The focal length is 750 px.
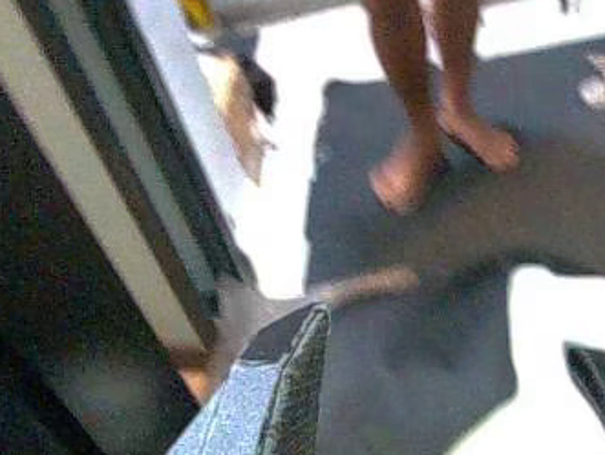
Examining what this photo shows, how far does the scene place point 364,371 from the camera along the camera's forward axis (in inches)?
14.21

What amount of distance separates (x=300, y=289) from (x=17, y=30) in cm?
62.3

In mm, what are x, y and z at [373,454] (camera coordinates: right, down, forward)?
(32, 100, 329)

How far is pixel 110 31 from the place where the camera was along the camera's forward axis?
105.9cm

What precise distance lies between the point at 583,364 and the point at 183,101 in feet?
3.112

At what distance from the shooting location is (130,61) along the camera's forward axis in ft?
3.556

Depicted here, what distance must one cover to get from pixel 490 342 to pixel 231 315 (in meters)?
0.933

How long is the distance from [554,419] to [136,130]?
0.883m

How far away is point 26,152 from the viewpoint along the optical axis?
36.5cm

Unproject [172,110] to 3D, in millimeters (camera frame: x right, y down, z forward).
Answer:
(-189, -172, 1144)

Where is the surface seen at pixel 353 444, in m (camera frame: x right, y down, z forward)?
(0.023, 0.098, 0.335)

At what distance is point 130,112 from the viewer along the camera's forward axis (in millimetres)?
1109

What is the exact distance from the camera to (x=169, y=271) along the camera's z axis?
3.676 ft

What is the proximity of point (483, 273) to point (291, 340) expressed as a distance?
1.043ft

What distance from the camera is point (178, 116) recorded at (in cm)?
116.1

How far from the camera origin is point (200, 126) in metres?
1.242

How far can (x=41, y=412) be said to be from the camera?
330 mm
